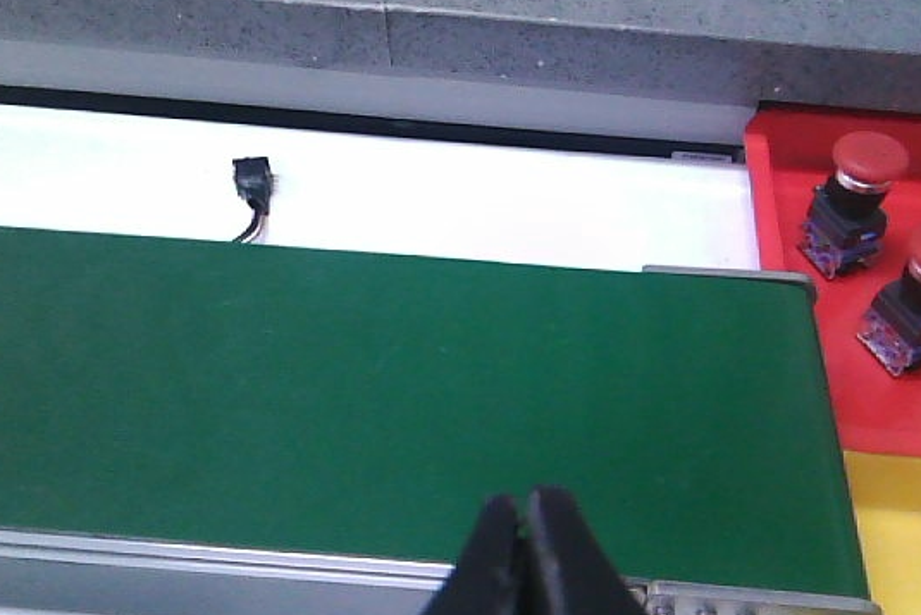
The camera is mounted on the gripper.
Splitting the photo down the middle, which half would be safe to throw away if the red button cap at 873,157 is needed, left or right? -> left
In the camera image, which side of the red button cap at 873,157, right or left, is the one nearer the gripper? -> left
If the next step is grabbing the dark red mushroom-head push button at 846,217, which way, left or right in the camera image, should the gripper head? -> right
